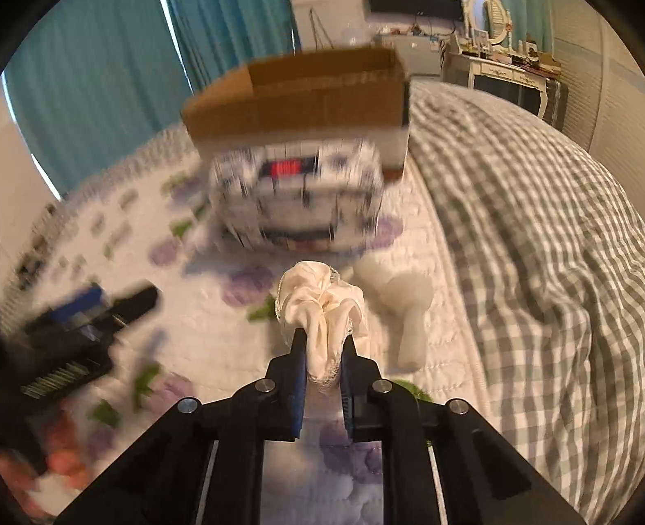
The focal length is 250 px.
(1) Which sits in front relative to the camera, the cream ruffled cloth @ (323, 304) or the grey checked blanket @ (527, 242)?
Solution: The cream ruffled cloth
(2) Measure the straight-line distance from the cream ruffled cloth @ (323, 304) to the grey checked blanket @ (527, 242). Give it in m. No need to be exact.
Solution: Approximately 0.18 metres
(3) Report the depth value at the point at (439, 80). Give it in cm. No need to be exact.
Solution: Approximately 125 centimetres
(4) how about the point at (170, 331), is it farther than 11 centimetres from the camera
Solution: Yep
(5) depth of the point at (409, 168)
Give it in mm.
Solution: Approximately 255 millimetres
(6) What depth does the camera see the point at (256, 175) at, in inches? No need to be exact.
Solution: Approximately 6 inches
